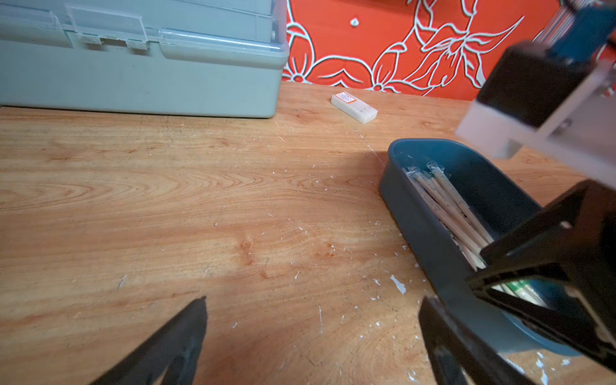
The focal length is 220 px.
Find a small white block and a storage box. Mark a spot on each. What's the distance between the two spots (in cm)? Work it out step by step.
Small white block: at (362, 113), depth ≈ 44.5 cm
Storage box: at (161, 56), depth ≈ 27.8 cm
Gap across the image ≈ 30.1 cm
Depth gap = 44.5 - 27.8 = 16.7 cm
Distance = √(gap across the image² + depth gap²) = √(30.1² + 16.7²) = 34.4 cm
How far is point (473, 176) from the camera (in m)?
0.34
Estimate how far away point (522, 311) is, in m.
0.15
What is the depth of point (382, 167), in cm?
36.4
